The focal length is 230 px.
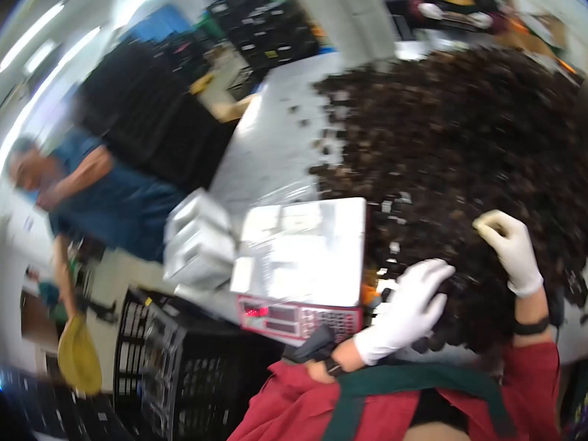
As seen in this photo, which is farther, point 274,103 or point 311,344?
point 274,103

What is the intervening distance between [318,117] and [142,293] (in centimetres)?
86.0

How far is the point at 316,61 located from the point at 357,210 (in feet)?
3.12

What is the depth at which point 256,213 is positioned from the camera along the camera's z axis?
0.57 m

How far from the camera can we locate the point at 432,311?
26.6 cm

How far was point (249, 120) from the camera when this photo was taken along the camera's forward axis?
3.387 feet

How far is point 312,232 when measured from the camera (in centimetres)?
47.7

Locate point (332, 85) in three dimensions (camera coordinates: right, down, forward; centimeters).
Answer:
(15.5, -56.5, 83.5)

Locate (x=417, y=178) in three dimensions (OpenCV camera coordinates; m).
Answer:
(0.302, -0.102, 0.502)

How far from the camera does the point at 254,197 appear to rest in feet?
2.50

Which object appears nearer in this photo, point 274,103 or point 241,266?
point 241,266

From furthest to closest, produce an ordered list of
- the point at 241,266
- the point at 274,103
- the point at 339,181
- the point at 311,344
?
the point at 274,103, the point at 339,181, the point at 241,266, the point at 311,344

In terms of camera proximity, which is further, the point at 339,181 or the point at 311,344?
the point at 339,181

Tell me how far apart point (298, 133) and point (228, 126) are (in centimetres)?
102.1

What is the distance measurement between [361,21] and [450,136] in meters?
0.69

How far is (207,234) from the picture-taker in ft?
2.00

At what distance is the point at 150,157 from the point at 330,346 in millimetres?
1059

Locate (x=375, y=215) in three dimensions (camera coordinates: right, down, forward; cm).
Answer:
(19.8, -1.1, 53.5)

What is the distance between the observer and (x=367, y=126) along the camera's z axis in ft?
2.00

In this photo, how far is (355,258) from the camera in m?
0.42

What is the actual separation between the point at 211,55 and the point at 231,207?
6.07m

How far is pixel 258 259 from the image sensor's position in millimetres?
498

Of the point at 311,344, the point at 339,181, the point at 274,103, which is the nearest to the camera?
the point at 311,344
